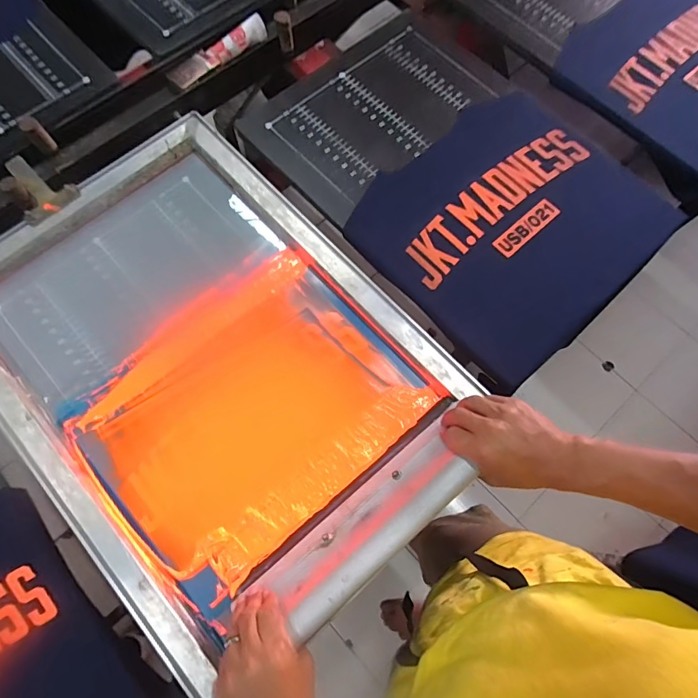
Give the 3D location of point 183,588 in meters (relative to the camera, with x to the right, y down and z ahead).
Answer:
(-0.188, 0.275, 0.474)

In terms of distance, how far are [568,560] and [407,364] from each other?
28.9cm

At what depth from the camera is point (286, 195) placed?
65.3 cm

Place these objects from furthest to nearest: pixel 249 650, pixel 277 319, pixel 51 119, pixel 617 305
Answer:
pixel 617 305 → pixel 51 119 → pixel 277 319 → pixel 249 650

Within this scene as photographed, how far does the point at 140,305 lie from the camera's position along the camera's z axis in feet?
1.991

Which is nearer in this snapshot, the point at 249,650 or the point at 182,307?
the point at 249,650

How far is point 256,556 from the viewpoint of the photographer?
1.591 ft

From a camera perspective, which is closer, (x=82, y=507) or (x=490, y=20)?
(x=82, y=507)

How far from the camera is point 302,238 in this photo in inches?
24.13

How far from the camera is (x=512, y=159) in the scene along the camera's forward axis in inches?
27.10

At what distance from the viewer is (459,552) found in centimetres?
66.2

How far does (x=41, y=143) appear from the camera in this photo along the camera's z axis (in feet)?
2.168

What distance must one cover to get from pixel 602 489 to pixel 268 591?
34.2 cm

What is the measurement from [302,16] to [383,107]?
0.906 feet

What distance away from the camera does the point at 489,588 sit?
42.2 centimetres

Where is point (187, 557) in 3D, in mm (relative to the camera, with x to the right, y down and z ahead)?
(-187, 244, 484)

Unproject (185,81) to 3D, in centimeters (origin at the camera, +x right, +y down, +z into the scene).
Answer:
(-25.7, -41.6, 71.9)

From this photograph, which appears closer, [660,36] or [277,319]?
[277,319]

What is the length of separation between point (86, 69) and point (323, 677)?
141.5 cm

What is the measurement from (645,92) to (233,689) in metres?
0.984

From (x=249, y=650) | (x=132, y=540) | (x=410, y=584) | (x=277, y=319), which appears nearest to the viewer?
(x=249, y=650)

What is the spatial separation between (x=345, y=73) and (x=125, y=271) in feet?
1.581

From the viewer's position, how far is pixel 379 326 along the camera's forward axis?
1.896ft
